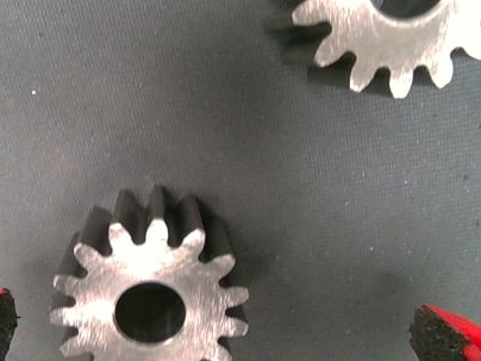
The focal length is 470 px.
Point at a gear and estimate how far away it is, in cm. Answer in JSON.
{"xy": [138, 253], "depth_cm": 9.2}
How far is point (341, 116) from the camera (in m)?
0.109
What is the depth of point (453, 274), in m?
0.122
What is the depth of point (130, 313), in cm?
10.5
